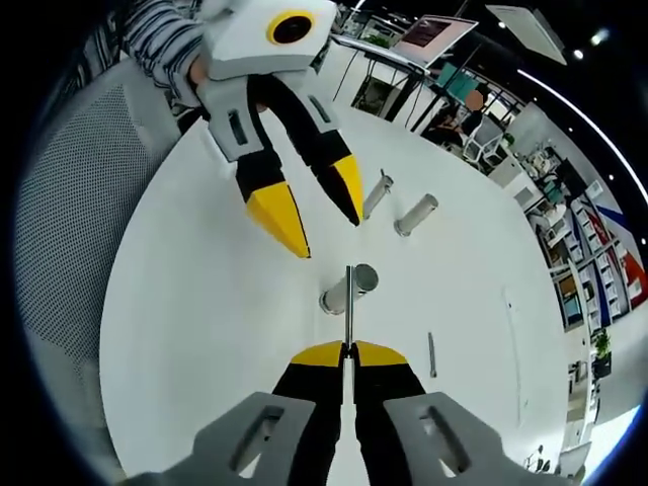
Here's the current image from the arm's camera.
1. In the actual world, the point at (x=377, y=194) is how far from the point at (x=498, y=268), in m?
Roughly 0.323 metres in a straight line.
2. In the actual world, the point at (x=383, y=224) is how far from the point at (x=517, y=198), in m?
Roughly 3.823 metres in a straight line.
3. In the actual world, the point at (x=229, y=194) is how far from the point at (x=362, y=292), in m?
Roughly 0.172 metres in a straight line.
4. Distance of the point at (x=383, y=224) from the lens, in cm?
26.7 centimetres from the camera.
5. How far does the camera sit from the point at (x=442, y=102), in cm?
The camera is 146.8 centimetres from the point at (x=442, y=102).
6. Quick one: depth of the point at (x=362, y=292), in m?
I'd estimate 0.139 metres.
